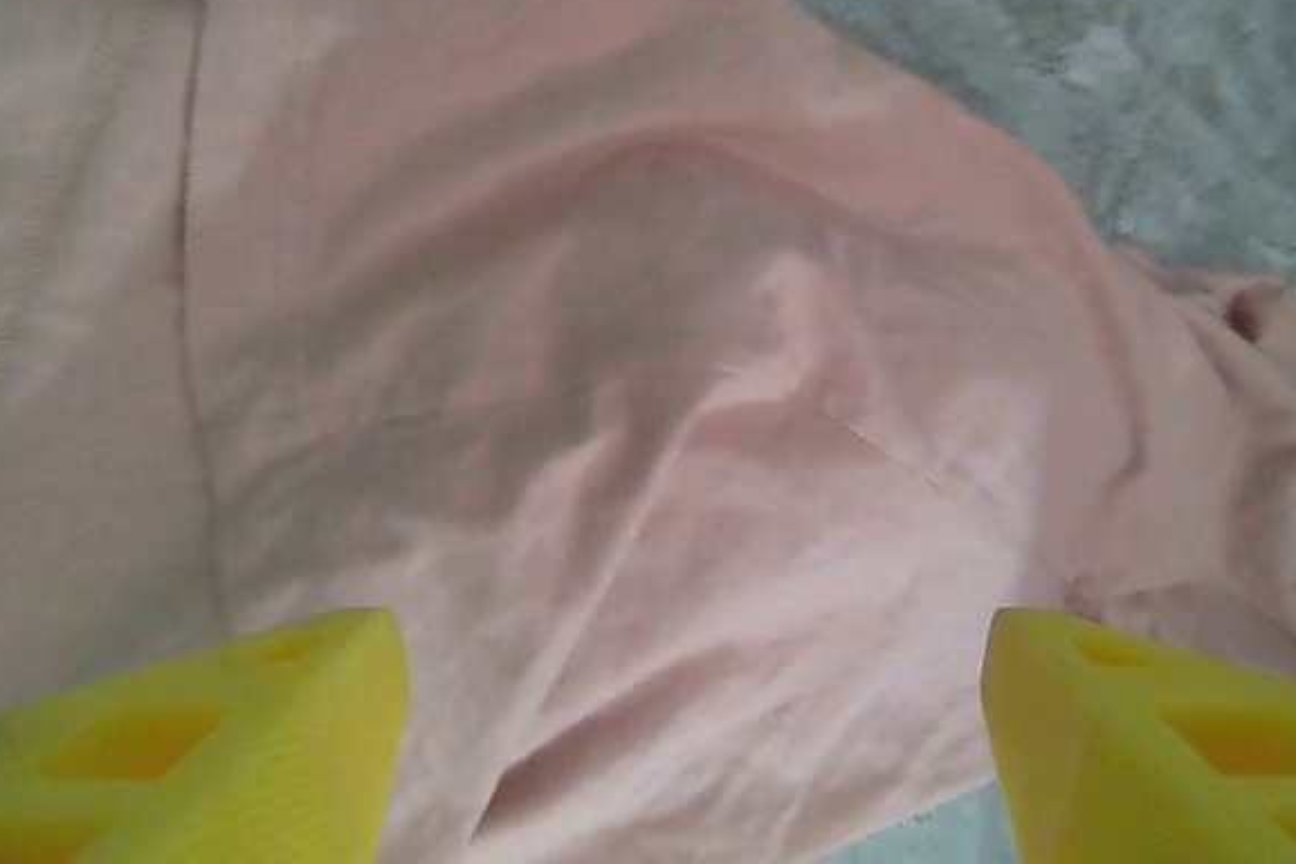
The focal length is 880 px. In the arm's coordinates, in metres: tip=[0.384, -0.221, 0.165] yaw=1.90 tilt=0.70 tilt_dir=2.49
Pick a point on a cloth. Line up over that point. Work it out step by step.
Cloth: at (576, 315)
Spot straight below the gripper: (349, 434)
Gap right in the picture ~ 0.049 m
Gap up in the picture ~ 0.029 m
Picture right, in the arm's axes = (cos(yaw), sin(yaw)) = (cos(1.90), sin(1.90)) = (-0.323, 0.946)
Picture up, in the arm's axes = (-sin(yaw), cos(yaw)) = (-0.946, -0.323)
Move = gap right * picture right + gap up * picture up = 0.049 * (-0.323, 0.946) + 0.029 * (-0.946, -0.323) = (-0.043, 0.037) m
Target = tip + move = (0.384, -0.221) + (-0.043, 0.037) = (0.341, -0.184) m
Length of the move = sqrt((-0.043)**2 + 0.037**2) = 0.057 m
Lined up to begin with (within 0.02 m)? 0.057 >= 0.02, so no
